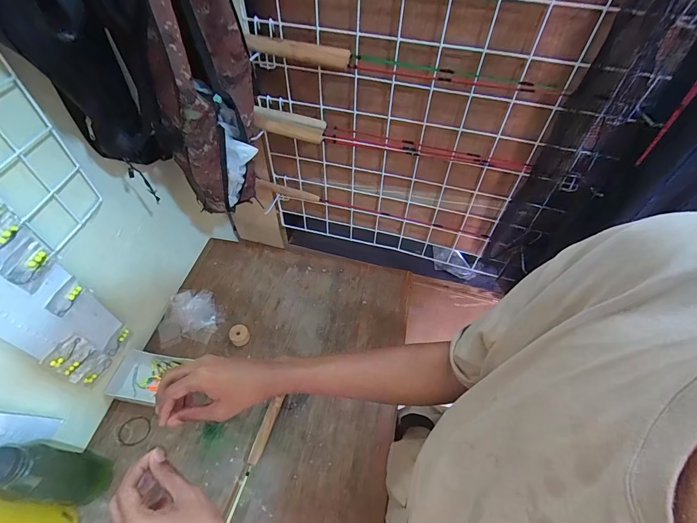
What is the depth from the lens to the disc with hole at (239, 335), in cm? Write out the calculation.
Opposite edges: (239, 324), (239, 347)
True size across the view ~ 4.5 cm
Apparent size = 347 - 324 = 23 px
Focal length ~ 350 px
Depth = focal length * true size / apparent size = 350 * 4.5 / 23 = 68.5 cm
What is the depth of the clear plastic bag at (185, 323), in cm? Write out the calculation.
Opposite edges: (161, 320), (223, 320)
True size across the view ~ 12.4 cm
Apparent size = 223 - 161 = 62 px
Depth = focal length * true size / apparent size = 350 * 12.4 / 62 = 70.0 cm
